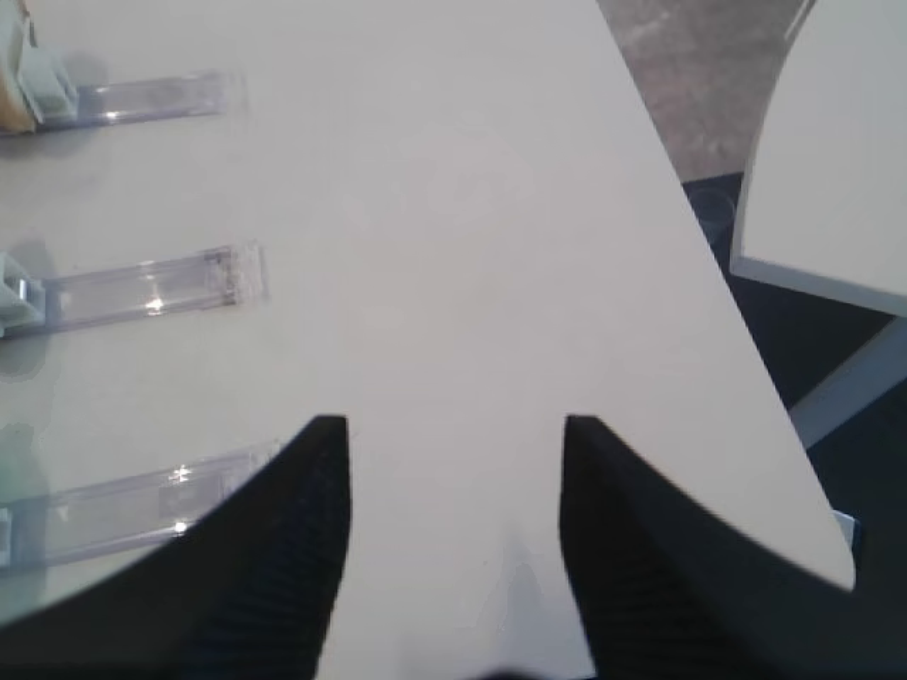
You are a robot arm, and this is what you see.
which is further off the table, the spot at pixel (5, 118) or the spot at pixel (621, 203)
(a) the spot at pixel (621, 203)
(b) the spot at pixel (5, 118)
(b)
